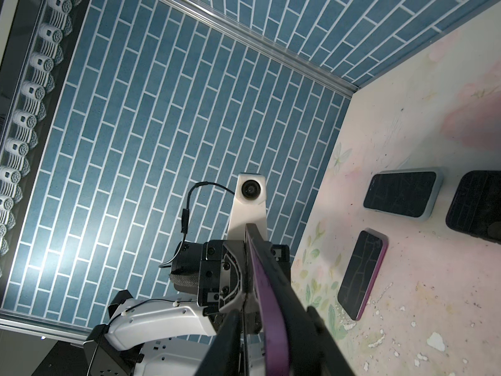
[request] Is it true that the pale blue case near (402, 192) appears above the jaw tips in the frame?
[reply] Yes
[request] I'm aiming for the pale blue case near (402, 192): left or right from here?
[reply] Right
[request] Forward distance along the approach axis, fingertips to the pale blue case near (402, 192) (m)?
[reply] 0.261 meters
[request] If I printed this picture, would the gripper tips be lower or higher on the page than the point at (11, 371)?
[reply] Higher
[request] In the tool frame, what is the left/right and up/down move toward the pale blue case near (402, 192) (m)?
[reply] 0.231 meters to the right / 0.068 meters down
